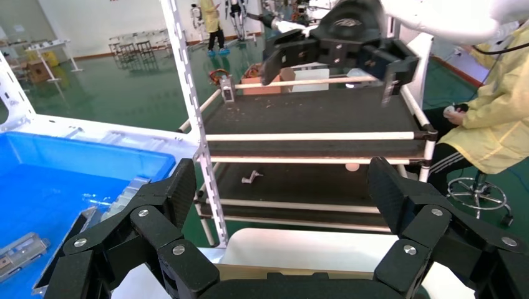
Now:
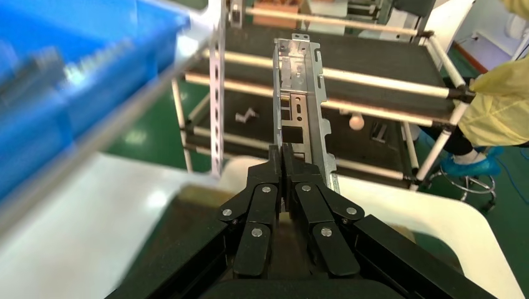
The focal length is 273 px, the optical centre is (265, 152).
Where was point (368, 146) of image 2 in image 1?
[365, 185]
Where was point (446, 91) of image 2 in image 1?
[412, 134]
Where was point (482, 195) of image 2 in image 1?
[497, 210]
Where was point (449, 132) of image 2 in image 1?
[427, 167]
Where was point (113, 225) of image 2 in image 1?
out of view
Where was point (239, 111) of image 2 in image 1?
[245, 174]
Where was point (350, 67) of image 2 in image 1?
[329, 124]
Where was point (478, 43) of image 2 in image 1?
[463, 59]
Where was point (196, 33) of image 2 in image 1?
[186, 152]
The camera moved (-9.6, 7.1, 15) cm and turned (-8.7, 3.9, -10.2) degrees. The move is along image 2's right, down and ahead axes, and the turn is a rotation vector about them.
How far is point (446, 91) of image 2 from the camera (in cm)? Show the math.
Match in image 1: (412, 134)
Lens distortion: small
Corrected for the turn = (412, 134) rotated by (8.7, -3.9, 10.2) degrees = (395, 118)
Shift in x = 395 − 446 = -51 px
Pixels from centre = 395 − 265 = 130 px
Depth = (focal length × move right − pixels from centre × move ahead) / shift = (273 × (-9.6) − 130 × 15) / (-51) = (-2620.8 − 1950) / (-51) = -4570.8 / (-51) = 89.6 cm
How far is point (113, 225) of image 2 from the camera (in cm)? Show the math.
Match in image 1: out of view, so can't triangulate
Depth ≈ 55.2 cm
